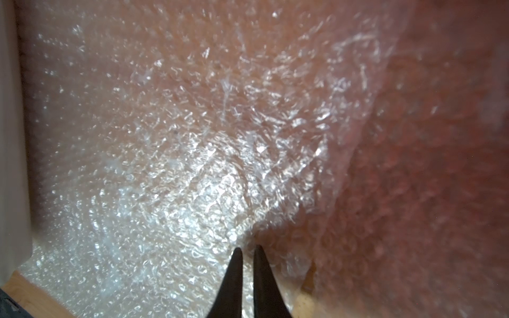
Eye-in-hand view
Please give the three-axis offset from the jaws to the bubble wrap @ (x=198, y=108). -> Left: 1.1 inches, up: 2.6 inches, forward: 1.3 inches.
